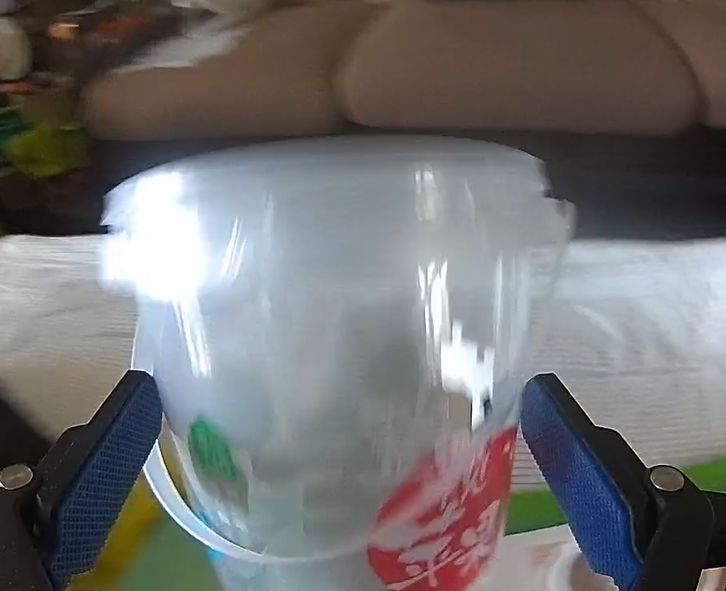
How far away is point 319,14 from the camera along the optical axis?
1024mm

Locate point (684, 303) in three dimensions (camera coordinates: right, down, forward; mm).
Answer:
(239, 13, 314)

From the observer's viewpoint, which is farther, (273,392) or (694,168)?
(694,168)

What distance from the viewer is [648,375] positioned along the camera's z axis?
29.3cm

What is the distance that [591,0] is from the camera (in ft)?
2.890

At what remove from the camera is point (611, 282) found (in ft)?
1.128

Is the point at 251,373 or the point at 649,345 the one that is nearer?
the point at 251,373

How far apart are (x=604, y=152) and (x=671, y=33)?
32.4 cm

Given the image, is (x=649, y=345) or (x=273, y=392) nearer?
(x=273, y=392)

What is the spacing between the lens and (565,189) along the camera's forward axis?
0.800 meters

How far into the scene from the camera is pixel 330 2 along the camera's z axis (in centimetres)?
111.6

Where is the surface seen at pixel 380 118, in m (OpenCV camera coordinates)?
(0.032, -0.303, 0.815)

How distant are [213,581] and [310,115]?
0.777m

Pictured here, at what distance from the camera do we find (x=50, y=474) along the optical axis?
2.77 inches

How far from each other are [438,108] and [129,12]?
33.46 inches

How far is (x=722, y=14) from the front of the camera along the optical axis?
2.564ft

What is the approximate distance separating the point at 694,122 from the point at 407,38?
0.550 meters

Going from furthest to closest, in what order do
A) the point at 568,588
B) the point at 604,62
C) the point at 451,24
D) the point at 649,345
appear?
the point at 451,24
the point at 604,62
the point at 649,345
the point at 568,588

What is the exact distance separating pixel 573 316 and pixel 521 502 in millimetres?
153

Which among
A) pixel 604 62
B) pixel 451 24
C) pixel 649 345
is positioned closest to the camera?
pixel 649 345

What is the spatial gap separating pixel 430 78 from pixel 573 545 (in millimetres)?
743

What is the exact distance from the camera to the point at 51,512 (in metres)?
0.063

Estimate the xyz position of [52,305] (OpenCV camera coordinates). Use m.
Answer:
(-0.310, 0.018, 0.428)
